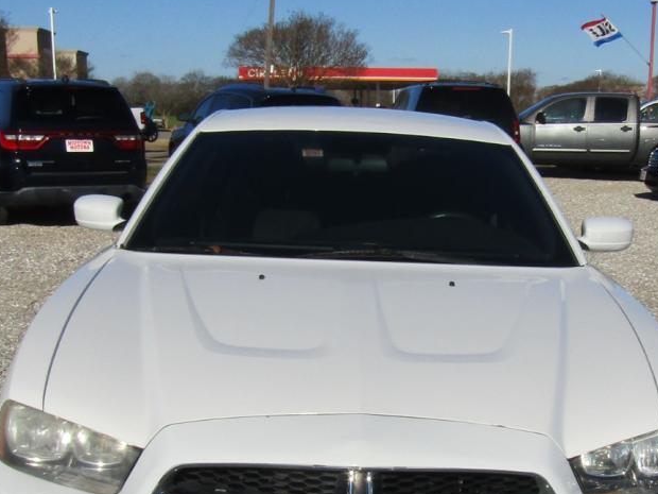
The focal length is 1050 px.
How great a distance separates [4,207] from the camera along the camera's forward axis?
12397 mm

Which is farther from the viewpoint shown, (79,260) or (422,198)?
(79,260)

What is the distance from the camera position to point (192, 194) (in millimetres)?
4046

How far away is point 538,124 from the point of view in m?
20.8

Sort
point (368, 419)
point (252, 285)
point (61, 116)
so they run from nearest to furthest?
point (368, 419) → point (252, 285) → point (61, 116)

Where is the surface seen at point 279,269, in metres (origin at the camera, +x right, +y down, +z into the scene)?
(-0.16, 0.08, 3.48)

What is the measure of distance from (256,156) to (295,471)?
206 centimetres

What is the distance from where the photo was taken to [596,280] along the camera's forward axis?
3.54 m

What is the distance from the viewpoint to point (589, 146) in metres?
20.9

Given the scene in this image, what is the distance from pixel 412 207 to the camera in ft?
13.0

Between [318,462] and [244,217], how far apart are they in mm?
1725

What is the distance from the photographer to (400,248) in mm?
3745

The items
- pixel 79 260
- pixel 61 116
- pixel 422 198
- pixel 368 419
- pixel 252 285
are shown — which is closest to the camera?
pixel 368 419

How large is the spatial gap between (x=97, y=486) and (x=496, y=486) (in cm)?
95

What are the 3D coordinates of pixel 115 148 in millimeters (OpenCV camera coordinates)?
(-2425, -1105, 12325)

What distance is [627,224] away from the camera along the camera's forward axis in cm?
418

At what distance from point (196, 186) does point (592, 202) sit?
13.7 m

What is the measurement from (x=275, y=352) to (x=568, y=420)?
770 mm

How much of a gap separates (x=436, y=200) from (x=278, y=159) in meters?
0.66

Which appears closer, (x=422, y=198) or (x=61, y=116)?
(x=422, y=198)

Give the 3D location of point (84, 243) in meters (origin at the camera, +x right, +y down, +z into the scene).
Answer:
(-2.64, -0.02, 11.64)

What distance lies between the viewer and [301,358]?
2.68m

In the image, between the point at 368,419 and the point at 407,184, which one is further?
the point at 407,184
